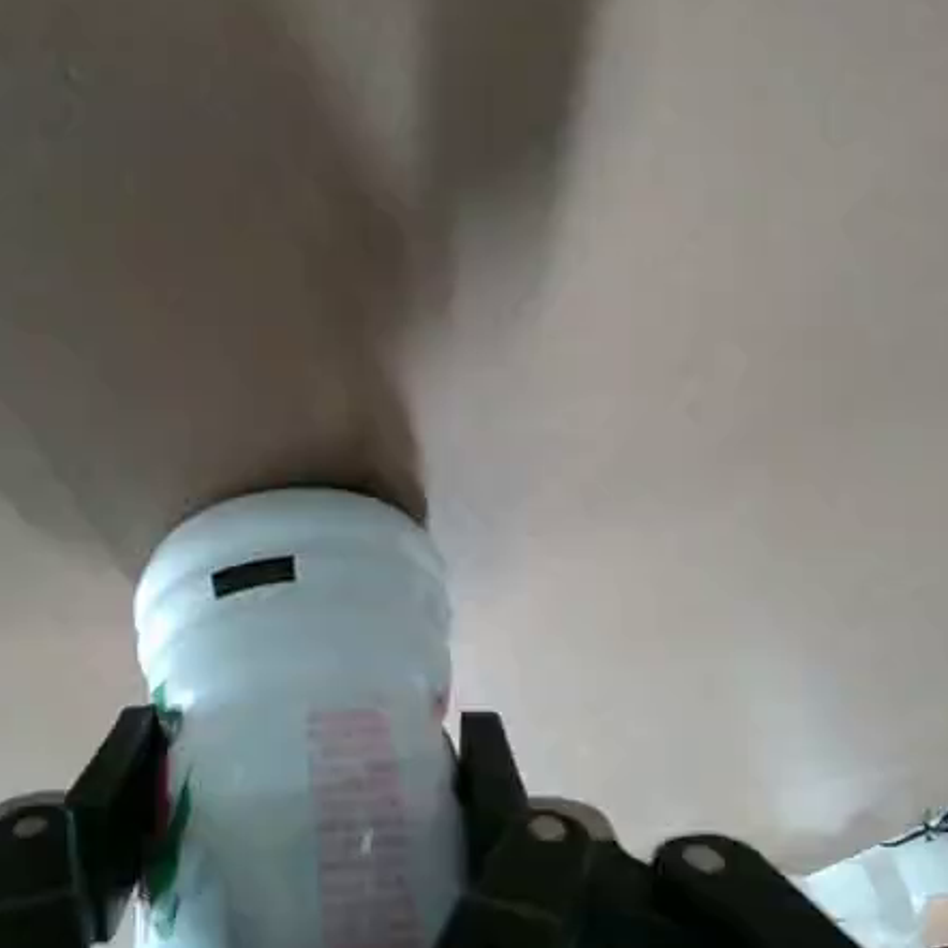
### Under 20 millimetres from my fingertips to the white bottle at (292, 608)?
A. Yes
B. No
B. No

